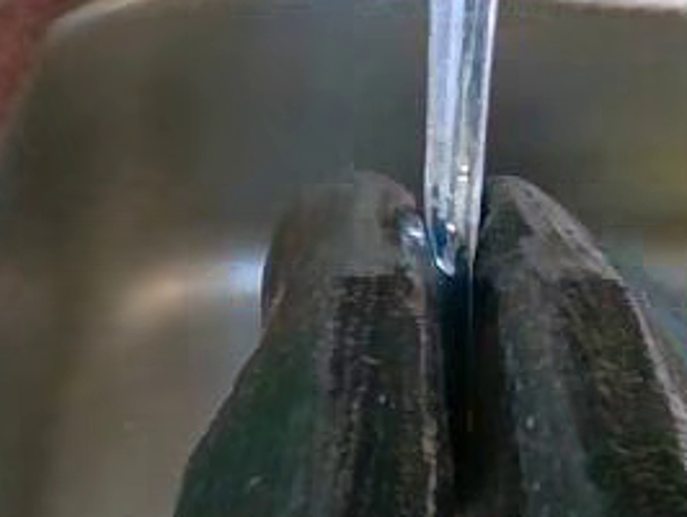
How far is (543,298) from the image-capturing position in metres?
0.07

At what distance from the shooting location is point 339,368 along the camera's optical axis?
0.225ft

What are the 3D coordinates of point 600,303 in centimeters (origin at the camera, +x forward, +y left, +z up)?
(7.3, -1.8, -0.3)

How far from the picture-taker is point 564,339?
2.75 inches

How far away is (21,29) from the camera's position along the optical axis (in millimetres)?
315

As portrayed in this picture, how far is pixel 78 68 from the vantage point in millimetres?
336

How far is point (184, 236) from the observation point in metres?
0.41

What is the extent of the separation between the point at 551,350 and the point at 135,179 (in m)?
0.33

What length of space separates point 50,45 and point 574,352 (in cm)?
28.5

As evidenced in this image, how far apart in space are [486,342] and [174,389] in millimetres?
336

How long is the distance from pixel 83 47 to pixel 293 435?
29.7cm

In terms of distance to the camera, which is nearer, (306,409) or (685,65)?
(306,409)

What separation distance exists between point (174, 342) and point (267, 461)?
1.162 feet

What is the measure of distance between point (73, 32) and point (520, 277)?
0.29 meters

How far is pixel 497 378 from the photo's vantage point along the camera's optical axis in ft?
0.24

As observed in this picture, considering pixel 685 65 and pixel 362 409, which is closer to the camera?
pixel 362 409

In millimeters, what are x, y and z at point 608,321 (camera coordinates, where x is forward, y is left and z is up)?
(71, -18, -4)

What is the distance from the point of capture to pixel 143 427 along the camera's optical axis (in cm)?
38.5

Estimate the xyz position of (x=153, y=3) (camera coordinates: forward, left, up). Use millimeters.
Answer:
(361, 67, 90)

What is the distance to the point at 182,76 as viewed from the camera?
378 mm
